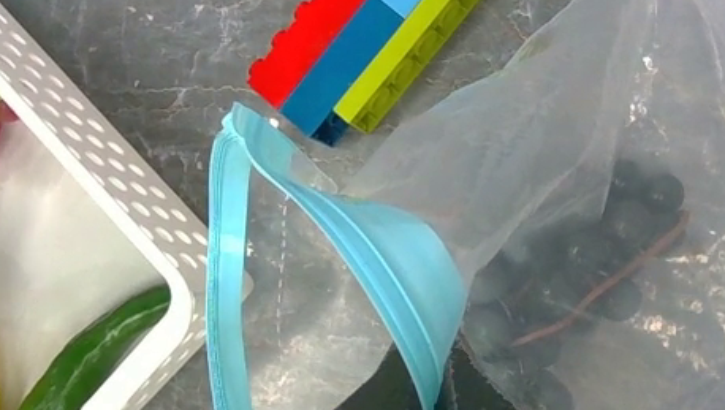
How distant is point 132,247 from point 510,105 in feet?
0.637

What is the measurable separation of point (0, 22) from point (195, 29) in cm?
8.6

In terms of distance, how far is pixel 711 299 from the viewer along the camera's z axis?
28.7cm

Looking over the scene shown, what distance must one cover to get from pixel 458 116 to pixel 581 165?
61mm

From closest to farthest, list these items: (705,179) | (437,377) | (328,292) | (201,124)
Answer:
(437,377) → (705,179) → (328,292) → (201,124)

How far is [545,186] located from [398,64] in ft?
0.286

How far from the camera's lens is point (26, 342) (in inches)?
14.11

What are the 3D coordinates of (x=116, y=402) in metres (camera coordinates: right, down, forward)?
(-0.089, 0.073, 0.256)

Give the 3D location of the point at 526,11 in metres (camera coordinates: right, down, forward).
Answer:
(0.074, -0.087, 0.308)

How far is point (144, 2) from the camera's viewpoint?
0.358 m

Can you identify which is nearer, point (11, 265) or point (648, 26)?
point (648, 26)

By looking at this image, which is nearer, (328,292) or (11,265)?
(328,292)

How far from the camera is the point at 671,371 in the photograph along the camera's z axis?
0.955 ft

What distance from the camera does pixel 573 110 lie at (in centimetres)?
30.6

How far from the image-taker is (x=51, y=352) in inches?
13.92

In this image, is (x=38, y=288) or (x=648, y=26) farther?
(x=38, y=288)

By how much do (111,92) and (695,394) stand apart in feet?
1.034

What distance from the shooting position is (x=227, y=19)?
0.346 meters

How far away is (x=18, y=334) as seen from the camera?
14.17 inches

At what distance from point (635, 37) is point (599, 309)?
12.3cm

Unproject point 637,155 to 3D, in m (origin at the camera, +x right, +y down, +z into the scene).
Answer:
(0.124, -0.022, 0.299)

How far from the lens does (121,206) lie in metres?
0.260

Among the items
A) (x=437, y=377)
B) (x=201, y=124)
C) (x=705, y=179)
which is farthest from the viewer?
(x=201, y=124)
